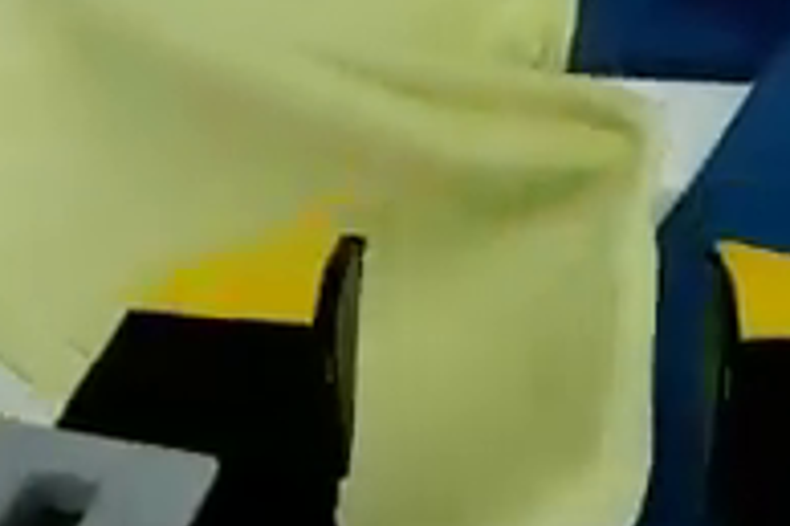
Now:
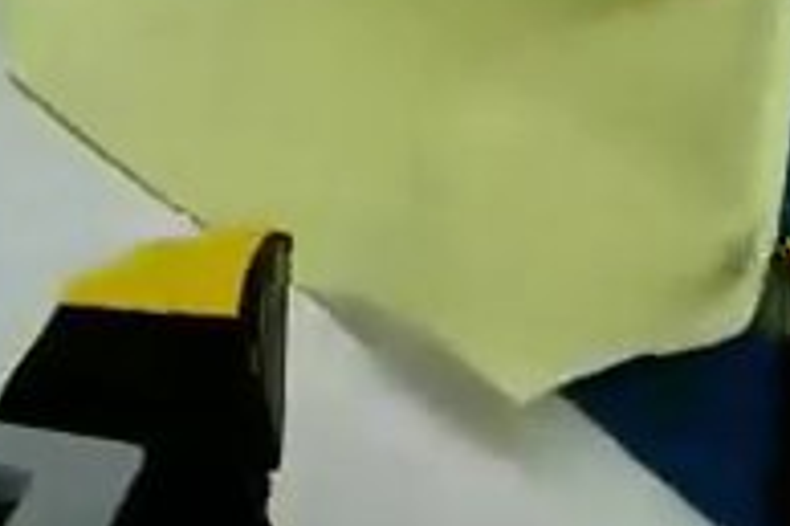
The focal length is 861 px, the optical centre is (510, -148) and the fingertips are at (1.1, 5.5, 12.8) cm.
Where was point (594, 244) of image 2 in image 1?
[491, 468]
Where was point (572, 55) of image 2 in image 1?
[450, 274]
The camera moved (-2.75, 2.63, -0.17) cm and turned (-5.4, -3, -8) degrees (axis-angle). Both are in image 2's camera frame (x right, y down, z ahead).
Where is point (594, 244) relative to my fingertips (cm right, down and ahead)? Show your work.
In image 1: (491, 468)
Lens distortion: too large to triangulate
Estimated depth ≈ 13.3 cm
Right of the camera ≈ 1.4 cm
Down from the camera ≈ 6.6 cm
From the fingertips = (right, down, depth) − fingertips = (1.4, 6.6, 13.3) − (1.1, 5.5, 12.8) = (0.3, 1.1, 0.5) cm
If I closed now, would that point be between the fingertips? maybe
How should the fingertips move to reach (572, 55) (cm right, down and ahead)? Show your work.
In image 1: (450, 274)
Lens distortion: too large to triangulate
Estimated depth ≈ 16.4 cm
Right of the camera = (x − centre x) × depth / focal length = (572 − 510) × 16.4 / 861 = 1.2 cm
Down from the camera = (y − centre y) × depth / focal length = (55 − (-148)) × 16.4 / 861 = 3.9 cm
From the fingertips = (right, down, depth) − fingertips = (1.2, 3.9, 16.4) − (1.1, 5.5, 12.8) = (0.1, -1.6, 3.6) cm
If I closed now, would that point be between the fingertips? no
